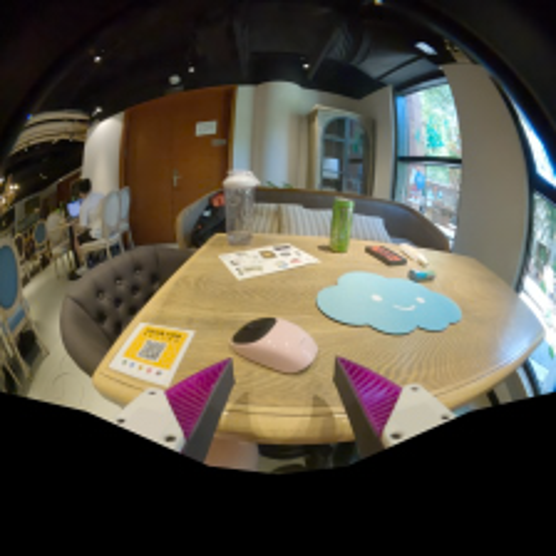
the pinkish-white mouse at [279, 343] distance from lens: 23.6cm.
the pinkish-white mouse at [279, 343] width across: 5.7cm.
